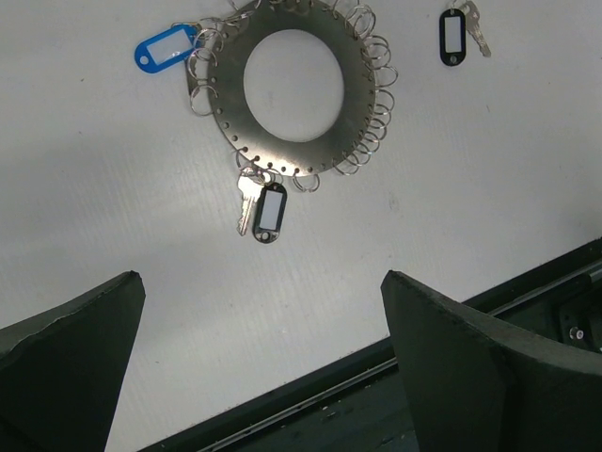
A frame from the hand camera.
Question: A tool is carried from the blue tag at (x=167, y=47) straight over to the black key tag at (x=267, y=225). Does it head left or right in the picture?
Answer: right

Question: If this picture were rotated 90 degrees clockwise, which of the black key tag at (x=267, y=225) or the blue tag at (x=167, y=47) would be further left?
Answer: the black key tag

Question: To bring the blue tag at (x=167, y=47) to the middle of the view, should the viewport pan right or left?
Answer: left

Question: Which of the blue tag at (x=167, y=47) or the black key tag at (x=267, y=225) sits with a smaller gap to the image's lower border?
Answer: the black key tag

